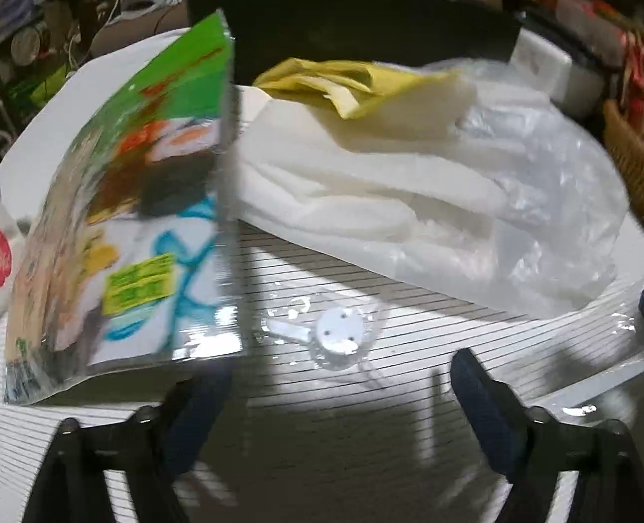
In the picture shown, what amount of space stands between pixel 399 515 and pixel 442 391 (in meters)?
0.07

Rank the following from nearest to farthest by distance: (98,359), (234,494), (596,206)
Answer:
(98,359) → (234,494) → (596,206)

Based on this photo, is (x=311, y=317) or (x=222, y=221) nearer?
(x=222, y=221)

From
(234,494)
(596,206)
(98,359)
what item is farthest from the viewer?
(596,206)

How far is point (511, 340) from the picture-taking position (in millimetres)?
144

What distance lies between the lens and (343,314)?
0.15m

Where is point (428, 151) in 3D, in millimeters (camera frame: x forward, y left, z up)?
(140, -52, 55)

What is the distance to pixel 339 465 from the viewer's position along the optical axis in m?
0.12

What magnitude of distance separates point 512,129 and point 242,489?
0.23 m

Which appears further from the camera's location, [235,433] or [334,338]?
[334,338]

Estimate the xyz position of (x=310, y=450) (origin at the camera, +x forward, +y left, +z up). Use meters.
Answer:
(0.119, 0.006, -0.084)

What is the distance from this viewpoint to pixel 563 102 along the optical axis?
0.29 metres

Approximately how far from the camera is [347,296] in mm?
158

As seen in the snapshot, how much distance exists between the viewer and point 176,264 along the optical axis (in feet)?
0.30

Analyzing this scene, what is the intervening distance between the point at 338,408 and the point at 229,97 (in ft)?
0.56

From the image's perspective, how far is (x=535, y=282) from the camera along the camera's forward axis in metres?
0.14

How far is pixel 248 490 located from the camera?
4.23 inches

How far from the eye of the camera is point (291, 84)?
200mm

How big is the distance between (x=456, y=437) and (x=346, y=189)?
133 mm

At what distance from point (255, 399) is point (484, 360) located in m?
0.12

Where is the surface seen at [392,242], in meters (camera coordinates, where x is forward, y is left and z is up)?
(0.140, -0.033, 0.009)

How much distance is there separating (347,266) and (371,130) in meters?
0.08

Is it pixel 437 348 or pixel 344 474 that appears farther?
pixel 437 348
